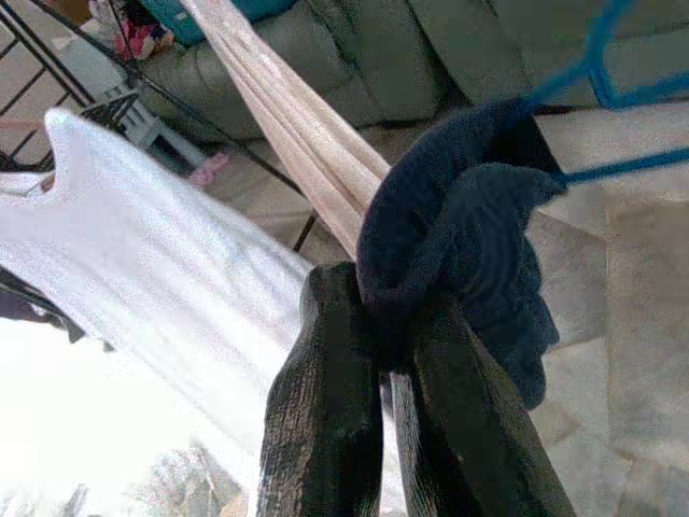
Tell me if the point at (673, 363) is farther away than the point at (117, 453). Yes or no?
No.
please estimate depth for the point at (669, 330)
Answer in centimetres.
69.3 centimetres.
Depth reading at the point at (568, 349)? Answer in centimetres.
75.0 centimetres.
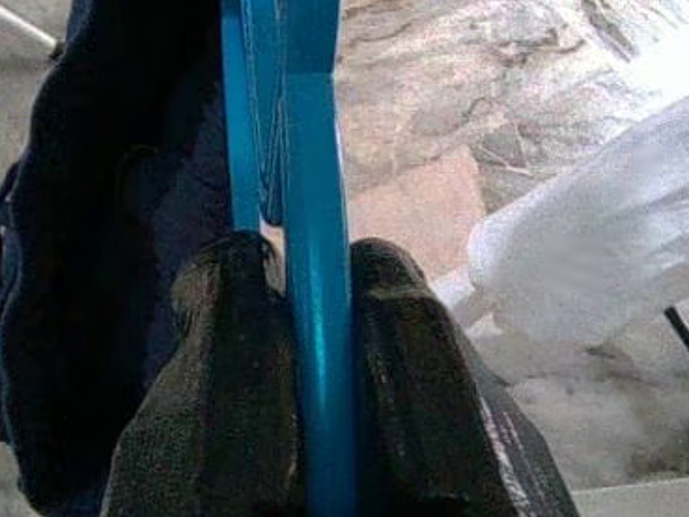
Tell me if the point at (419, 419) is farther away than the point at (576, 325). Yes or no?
No.
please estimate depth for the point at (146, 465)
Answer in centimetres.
5.9 centimetres.
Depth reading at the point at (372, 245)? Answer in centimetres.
8.3 centimetres.
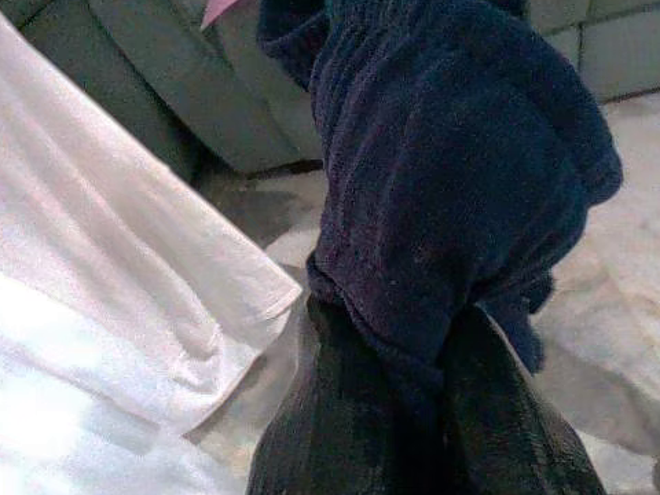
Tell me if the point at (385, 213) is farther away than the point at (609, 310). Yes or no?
No.
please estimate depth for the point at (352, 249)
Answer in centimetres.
7.6 centimetres.
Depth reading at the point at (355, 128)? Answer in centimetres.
7.9 centimetres.
